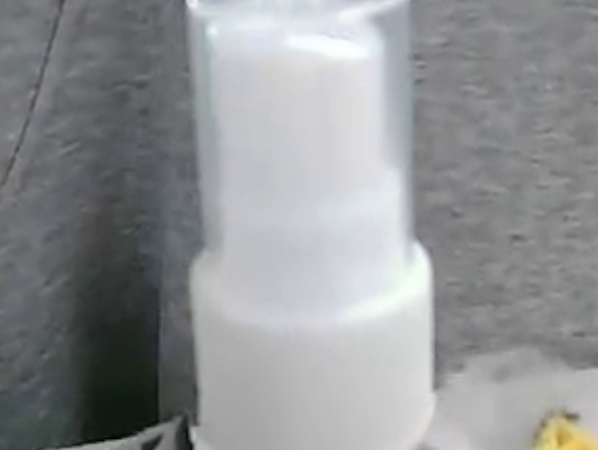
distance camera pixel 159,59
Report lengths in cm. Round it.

25 cm.

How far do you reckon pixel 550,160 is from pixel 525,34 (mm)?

37 mm.

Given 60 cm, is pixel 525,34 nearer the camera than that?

Yes.

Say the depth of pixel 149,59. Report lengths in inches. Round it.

10 in.

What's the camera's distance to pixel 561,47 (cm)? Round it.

25 cm.

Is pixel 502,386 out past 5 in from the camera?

Yes.

